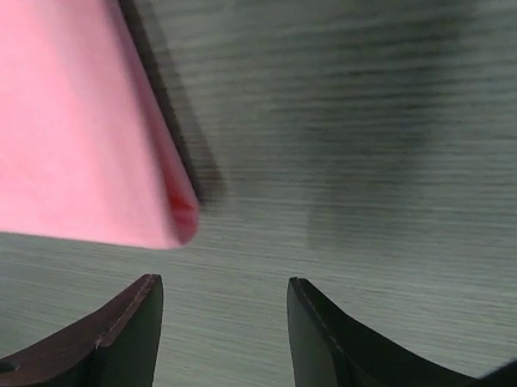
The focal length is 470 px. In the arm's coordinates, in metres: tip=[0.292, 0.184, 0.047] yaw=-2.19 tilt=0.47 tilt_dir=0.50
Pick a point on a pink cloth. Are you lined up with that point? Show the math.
Pink cloth: pixel (4, 113)
Going straight down, the gripper lands at: (255, 233)
Offset right in the picture ≈ -0.095 m
Offset up in the picture ≈ 0.034 m
Picture right, in the arm's axes = (cos(yaw), sin(yaw)) = (cos(-2.19), sin(-2.19)) = (-0.580, -0.814)
Picture up, in the arm's axes = (-sin(yaw), cos(yaw)) = (0.814, -0.580)
Move = offset right × picture right + offset up × picture up = -0.095 × (-0.580, -0.814) + 0.034 × (0.814, -0.580) = (0.083, 0.058) m
Target = tip + move = (0.292, 0.184) + (0.083, 0.058) = (0.375, 0.242) m
Length of the move = √(0.083² + 0.058²) = 0.101 m
Lined up (within 0.02 m)? 0.101 ≥ 0.02, so no
